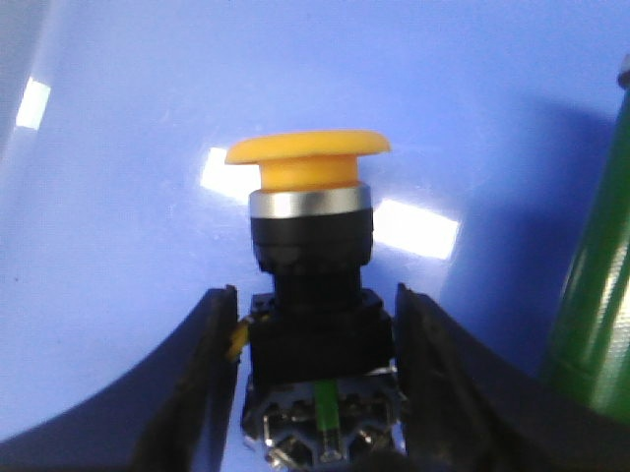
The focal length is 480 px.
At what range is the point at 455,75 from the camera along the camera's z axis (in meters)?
0.171

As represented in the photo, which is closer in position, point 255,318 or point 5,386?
point 255,318

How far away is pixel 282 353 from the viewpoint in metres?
0.110

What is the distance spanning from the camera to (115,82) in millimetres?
175

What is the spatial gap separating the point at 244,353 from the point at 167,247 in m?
0.047

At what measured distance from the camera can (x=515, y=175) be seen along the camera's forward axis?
16.9 centimetres

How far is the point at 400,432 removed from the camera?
5.06 inches

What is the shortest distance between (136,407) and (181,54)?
136 millimetres

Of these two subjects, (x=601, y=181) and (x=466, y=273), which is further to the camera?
(x=466, y=273)

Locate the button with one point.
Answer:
(310, 266)

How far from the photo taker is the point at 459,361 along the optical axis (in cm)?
8.7

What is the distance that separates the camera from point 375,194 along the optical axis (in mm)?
173

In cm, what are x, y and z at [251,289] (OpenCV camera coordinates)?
(-2.3, 2.7, 17.5)

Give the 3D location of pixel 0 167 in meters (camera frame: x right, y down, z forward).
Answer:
(-0.113, -0.017, 0.175)

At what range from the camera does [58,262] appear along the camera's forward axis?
176mm

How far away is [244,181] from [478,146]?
0.084m

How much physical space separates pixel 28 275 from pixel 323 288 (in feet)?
0.410
